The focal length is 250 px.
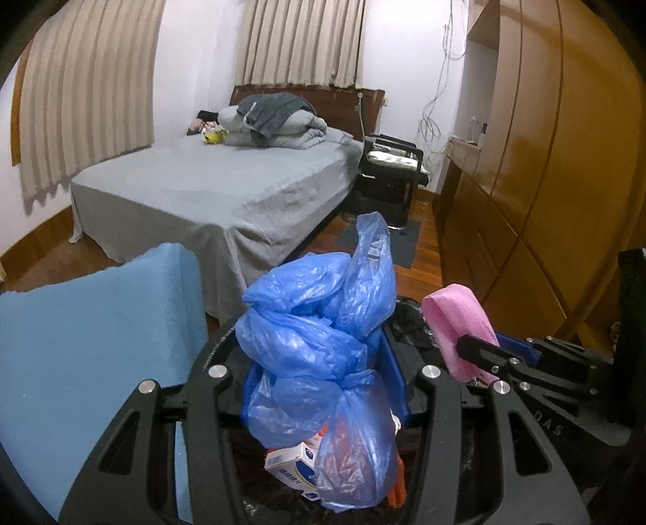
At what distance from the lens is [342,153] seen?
164.0 cm

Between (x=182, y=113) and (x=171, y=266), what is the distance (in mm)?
3019

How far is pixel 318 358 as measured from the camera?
0.259 ft

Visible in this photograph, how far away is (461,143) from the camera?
1474mm

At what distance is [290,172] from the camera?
41.08 inches

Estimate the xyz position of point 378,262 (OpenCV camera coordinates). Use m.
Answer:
(0.023, -0.001, 0.104)

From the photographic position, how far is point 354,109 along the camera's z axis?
81.69 inches

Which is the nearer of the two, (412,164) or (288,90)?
(412,164)

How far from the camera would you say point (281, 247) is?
3.326ft

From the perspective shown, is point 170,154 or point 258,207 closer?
point 258,207

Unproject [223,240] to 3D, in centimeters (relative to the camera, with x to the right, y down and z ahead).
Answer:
(-28.6, -6.8, 65.8)

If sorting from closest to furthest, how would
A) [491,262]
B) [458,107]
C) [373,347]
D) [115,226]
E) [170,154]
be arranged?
[373,347] < [491,262] < [115,226] < [170,154] < [458,107]

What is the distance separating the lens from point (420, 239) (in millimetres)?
1709

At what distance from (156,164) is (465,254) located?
1729mm

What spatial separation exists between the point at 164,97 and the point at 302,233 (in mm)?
2531

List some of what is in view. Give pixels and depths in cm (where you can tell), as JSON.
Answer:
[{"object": "white-and-blue box", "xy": [295, 469], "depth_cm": 21.8}, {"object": "pink foam sheet", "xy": [460, 323], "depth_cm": 14.6}, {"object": "blue foam mat", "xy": [81, 343]}, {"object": "knotted blue plastic bag", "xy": [319, 347], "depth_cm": 8.1}, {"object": "wooden wardrobe", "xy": [545, 162]}, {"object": "black chair", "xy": [392, 170], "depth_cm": 149.3}]

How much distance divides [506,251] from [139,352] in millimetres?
949

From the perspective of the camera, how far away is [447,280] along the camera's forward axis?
1281mm
